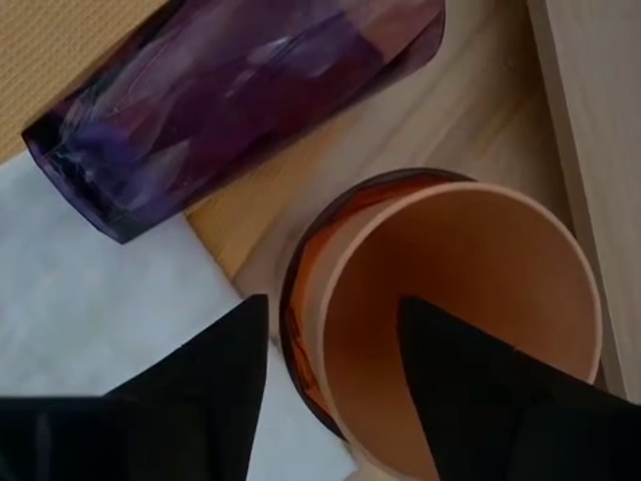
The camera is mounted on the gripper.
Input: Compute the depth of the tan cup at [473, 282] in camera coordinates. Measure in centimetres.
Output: 15.1 cm.
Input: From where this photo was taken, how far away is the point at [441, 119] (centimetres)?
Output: 25.6 cm.
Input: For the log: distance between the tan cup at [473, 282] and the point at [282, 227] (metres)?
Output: 0.115 m.
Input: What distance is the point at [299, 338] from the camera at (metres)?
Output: 0.109 m.
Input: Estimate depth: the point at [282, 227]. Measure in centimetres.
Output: 23.7 cm.
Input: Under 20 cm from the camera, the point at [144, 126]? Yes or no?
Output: Yes.
